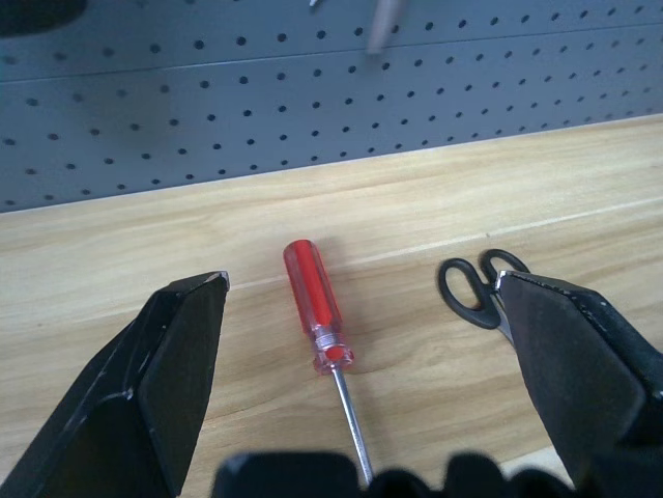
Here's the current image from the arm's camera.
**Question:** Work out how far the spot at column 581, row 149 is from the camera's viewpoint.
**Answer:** 36.3 centimetres

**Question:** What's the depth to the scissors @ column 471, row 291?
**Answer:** 26.8 centimetres

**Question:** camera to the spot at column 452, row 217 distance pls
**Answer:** 30.5 centimetres

